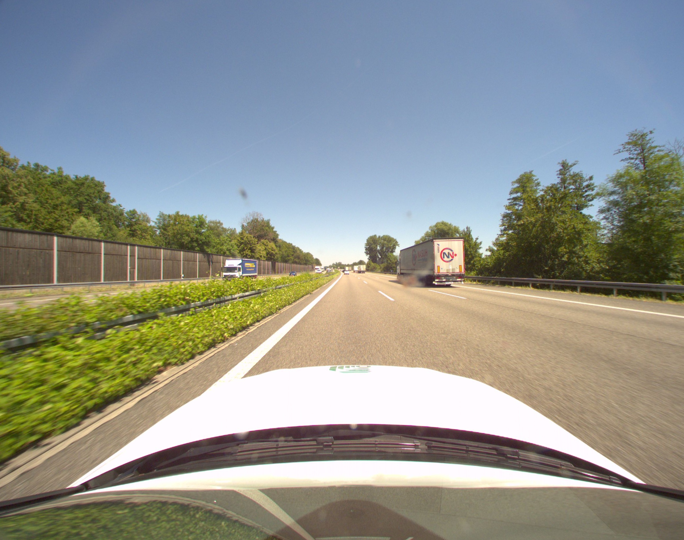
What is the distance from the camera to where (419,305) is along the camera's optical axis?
420 inches

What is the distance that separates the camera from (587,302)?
10.9 m

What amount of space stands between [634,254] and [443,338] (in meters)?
17.3

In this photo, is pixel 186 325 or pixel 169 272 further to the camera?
pixel 169 272

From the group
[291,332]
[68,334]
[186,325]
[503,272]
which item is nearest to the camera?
[68,334]

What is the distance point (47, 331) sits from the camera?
3452 millimetres

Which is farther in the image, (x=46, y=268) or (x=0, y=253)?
(x=46, y=268)

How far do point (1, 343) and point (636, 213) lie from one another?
79.8 ft

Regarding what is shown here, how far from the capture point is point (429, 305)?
1076cm

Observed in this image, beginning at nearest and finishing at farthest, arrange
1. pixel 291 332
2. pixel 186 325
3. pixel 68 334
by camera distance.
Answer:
pixel 68 334 → pixel 186 325 → pixel 291 332

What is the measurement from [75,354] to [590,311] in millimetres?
12935

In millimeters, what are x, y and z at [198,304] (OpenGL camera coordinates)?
(-4046, -976, -6984)

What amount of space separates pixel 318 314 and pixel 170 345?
5095 mm

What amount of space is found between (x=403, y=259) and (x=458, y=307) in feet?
75.1

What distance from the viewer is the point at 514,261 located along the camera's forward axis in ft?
79.5

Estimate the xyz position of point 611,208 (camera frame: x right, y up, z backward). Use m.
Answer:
(16.15, 3.63, -15.62)

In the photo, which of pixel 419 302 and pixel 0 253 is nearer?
pixel 419 302

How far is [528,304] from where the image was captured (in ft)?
34.1

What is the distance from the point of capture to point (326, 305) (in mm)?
11416

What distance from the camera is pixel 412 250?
28.0 metres

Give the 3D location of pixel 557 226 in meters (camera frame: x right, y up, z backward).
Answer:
(16.34, 3.25, -19.84)

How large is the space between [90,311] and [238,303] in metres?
4.95

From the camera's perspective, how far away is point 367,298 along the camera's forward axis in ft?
45.8
